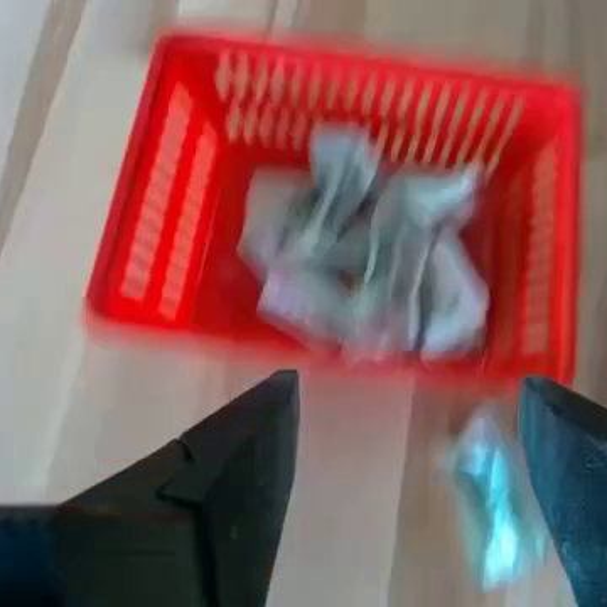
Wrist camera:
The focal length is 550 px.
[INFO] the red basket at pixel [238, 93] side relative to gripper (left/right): left
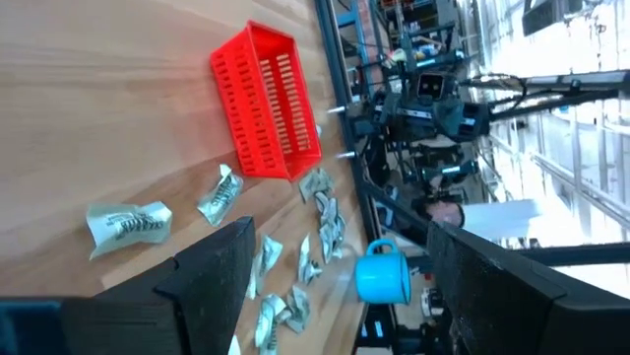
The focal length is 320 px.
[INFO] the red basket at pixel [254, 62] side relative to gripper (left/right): left
